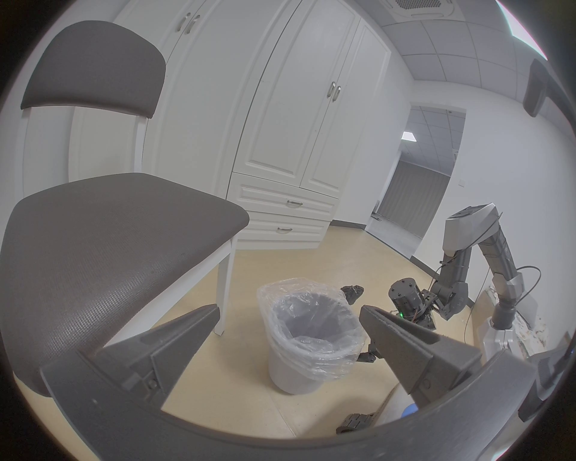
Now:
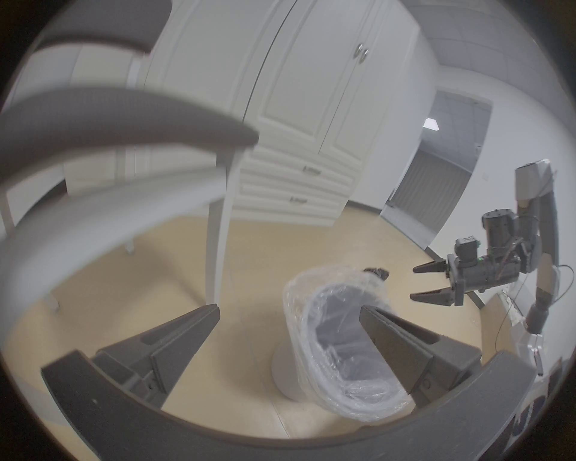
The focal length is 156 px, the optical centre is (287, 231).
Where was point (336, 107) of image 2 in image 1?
[312, 146]
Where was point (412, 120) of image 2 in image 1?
[389, 139]
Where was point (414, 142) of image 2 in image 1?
[393, 157]
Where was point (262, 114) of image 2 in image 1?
[248, 161]
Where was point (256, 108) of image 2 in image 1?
[244, 156]
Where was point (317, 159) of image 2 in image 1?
[298, 193]
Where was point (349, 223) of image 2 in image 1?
[333, 242]
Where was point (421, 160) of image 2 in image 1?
[402, 171]
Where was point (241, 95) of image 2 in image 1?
[230, 146]
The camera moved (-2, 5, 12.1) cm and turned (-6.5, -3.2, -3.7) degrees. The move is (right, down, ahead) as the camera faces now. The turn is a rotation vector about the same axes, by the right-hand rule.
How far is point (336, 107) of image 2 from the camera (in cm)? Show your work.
Match in image 1: (312, 146)
Lens distortion: too large to triangulate
Depth ~ 61.3 cm
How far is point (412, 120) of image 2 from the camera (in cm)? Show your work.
Match in image 1: (389, 139)
Lens distortion: too large to triangulate
Depth ~ 148.9 cm
